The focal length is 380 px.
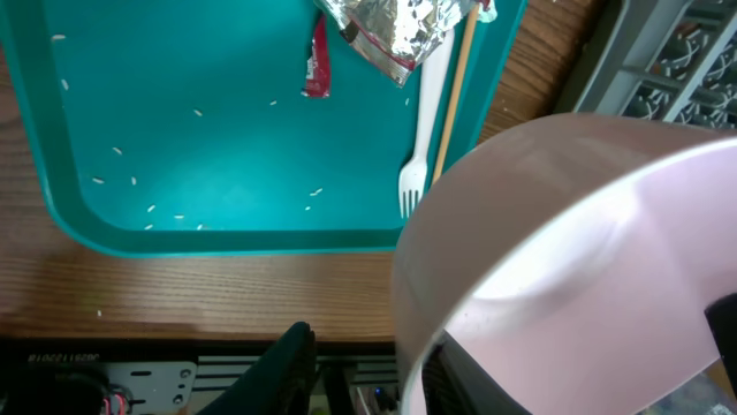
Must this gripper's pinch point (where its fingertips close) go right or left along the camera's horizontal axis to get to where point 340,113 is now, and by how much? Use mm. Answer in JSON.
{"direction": "left", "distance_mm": 21}

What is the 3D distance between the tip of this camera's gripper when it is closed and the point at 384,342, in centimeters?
38.7

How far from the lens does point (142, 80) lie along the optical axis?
0.23 metres

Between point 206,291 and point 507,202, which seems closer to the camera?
point 507,202

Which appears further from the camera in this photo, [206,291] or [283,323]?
[283,323]

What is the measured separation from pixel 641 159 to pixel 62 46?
27.4 cm

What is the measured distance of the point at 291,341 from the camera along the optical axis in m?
0.08

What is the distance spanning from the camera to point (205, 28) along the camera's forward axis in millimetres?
222

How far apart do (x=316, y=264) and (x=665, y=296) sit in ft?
0.90

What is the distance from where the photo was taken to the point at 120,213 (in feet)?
0.88

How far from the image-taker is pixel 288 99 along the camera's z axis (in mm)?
260

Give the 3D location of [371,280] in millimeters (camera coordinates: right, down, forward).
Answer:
(1, 76, 393)

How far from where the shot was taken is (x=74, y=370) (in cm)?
29.2

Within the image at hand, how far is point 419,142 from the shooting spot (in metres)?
0.30

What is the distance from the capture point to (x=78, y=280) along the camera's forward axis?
291mm

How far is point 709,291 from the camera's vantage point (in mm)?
125

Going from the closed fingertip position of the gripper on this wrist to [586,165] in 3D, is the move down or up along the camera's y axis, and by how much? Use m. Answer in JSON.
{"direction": "up", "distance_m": 0.042}

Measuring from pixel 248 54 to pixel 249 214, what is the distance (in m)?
0.12

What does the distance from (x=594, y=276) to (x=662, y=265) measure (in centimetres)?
2.3

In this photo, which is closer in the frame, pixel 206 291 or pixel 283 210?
pixel 283 210

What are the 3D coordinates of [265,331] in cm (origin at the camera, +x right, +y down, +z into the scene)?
(-10.9, 12.7, 38.7)

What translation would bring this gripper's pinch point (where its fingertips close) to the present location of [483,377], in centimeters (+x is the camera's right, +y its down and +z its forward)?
(2.1, -0.4, -2.9)

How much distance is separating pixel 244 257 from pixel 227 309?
0.210ft

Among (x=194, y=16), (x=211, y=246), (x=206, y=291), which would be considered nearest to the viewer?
(x=194, y=16)

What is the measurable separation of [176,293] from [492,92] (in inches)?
12.40

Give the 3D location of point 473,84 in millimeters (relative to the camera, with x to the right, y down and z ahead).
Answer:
(82, -98, 296)

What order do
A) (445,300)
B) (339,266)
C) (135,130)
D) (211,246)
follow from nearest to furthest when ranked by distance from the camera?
(445,300), (135,130), (211,246), (339,266)
